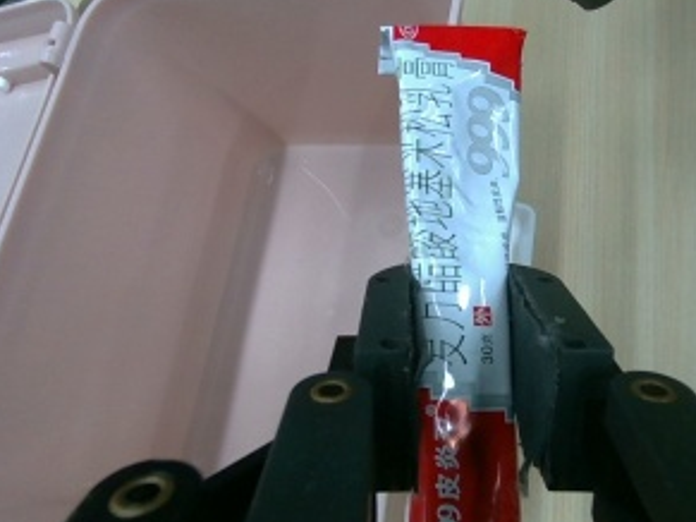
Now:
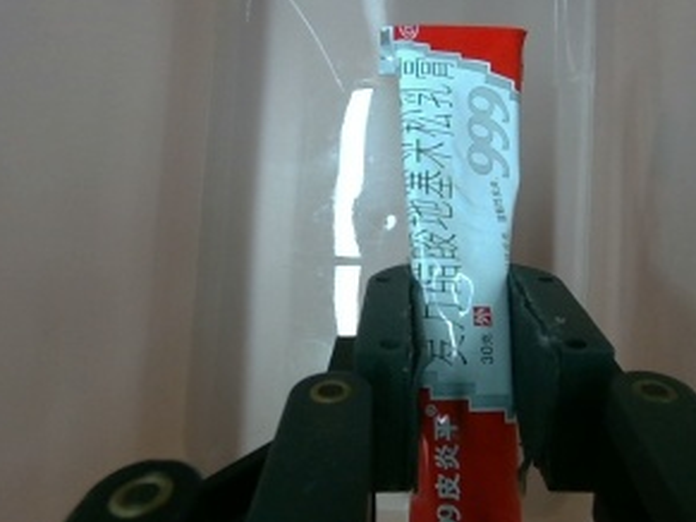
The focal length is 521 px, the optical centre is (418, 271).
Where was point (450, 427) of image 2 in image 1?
moved
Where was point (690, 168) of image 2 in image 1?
hidden
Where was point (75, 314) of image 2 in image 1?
[127, 348]
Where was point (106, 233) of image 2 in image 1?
[155, 303]
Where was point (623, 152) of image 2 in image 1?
hidden
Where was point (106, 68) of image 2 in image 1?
[173, 210]
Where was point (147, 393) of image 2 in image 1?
[161, 412]
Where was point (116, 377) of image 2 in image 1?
[143, 394]
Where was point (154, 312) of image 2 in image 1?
[176, 359]
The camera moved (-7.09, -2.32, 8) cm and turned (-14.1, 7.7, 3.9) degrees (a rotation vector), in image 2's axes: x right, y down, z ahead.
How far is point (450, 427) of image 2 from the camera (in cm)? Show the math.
Same point in image 1: it moved, so can't triangulate
Depth ~ 8.3 cm
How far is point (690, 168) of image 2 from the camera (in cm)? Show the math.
Same point in image 1: hidden, so can't triangulate
Depth ~ 18.2 cm
